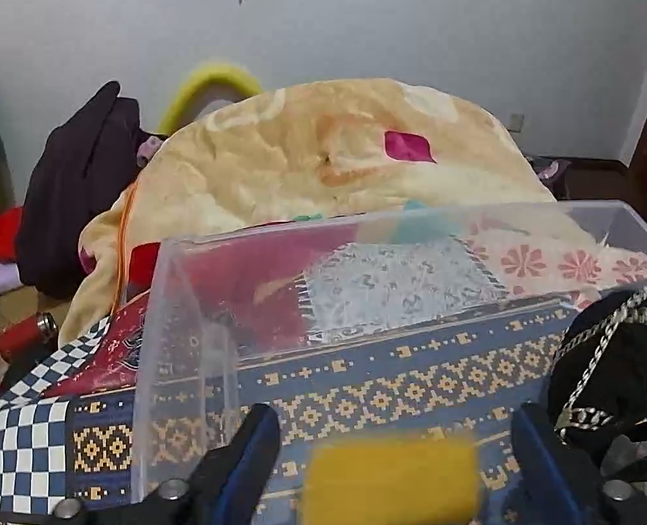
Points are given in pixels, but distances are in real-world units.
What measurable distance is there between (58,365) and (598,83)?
2.19m

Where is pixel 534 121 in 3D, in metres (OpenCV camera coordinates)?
(0.953, -0.699, 1.603)

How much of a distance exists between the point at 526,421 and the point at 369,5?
4.803 ft

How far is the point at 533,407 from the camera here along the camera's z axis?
0.314ft

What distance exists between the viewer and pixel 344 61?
1321mm

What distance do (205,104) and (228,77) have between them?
12.6cm

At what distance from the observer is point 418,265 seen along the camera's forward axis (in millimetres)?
198

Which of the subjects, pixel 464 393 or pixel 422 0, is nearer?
pixel 464 393

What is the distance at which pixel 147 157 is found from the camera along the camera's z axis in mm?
722

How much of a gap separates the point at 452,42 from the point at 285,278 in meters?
1.51

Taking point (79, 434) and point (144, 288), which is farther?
point (144, 288)

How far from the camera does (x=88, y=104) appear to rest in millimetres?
723

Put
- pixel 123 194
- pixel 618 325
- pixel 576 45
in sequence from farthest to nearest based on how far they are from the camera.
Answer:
pixel 576 45 → pixel 123 194 → pixel 618 325

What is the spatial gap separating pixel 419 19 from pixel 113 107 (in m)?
1.09

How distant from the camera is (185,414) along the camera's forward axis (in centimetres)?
14.0

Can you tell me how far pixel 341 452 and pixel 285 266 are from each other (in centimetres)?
8.7

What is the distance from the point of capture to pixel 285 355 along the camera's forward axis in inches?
8.28

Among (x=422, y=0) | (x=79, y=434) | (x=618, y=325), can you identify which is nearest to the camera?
(x=618, y=325)

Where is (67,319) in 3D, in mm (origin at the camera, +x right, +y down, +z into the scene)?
(-339, 60, 438)

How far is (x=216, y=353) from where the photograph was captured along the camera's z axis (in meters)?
0.20

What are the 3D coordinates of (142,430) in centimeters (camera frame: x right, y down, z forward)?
(-5.7, 4.8, 10.4)

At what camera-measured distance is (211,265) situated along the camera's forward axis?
17.9 centimetres

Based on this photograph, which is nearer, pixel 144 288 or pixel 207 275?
pixel 207 275
